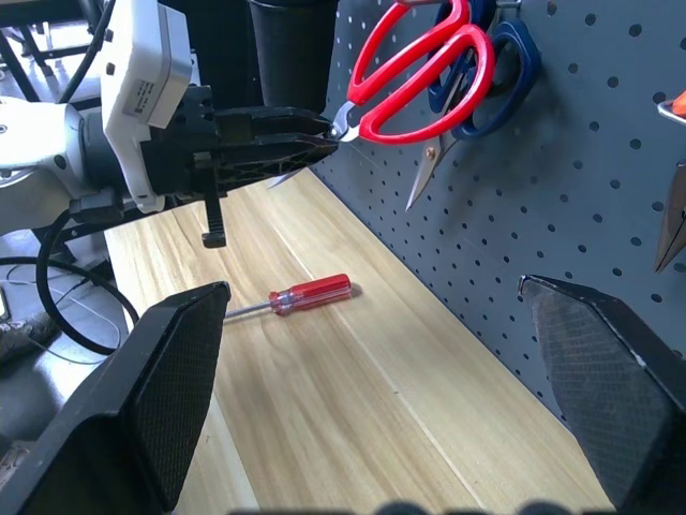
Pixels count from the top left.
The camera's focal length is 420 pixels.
Question: Estimate how far from the lens pixel column 33, row 142 is.
Options: 7cm | 21cm | 12cm
Answer: 21cm

Question: I need to know: is pixel column 303, row 81 nearer the camera than pixel column 127, row 38 is?
Options: Yes | No
Answer: No

Question: Where along the depth axis is pixel column 470, row 241, counting from the camera?
Options: 75cm | 36cm
Answer: 36cm

Question: Can you estimate how far pixel column 470, row 241 is from pixel column 127, row 38?
Options: 29cm | 14cm
Answer: 29cm

